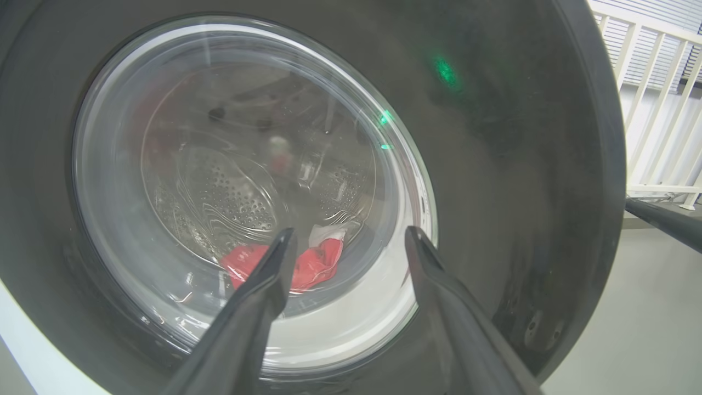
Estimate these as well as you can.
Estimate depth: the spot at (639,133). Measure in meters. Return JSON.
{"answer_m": 1.170}
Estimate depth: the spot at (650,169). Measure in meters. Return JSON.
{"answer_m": 1.229}
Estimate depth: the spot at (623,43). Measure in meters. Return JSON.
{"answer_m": 1.036}
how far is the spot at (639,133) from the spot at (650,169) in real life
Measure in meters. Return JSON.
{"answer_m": 0.212}
